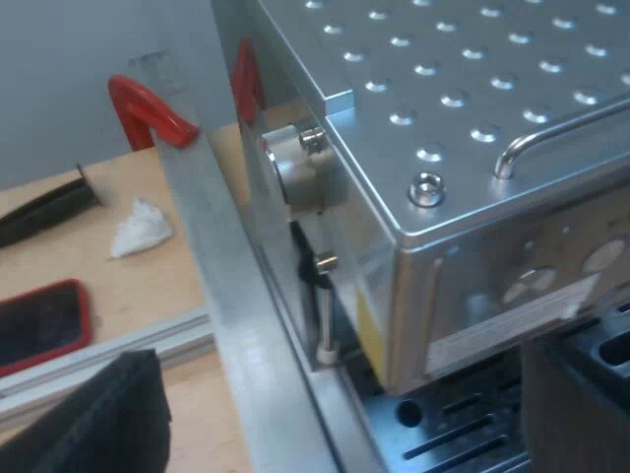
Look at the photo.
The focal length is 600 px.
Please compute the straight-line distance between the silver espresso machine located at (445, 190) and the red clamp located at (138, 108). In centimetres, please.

around 51.6 cm

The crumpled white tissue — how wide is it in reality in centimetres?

around 3.8 cm

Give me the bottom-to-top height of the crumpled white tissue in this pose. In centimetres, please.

around 2.5 cm

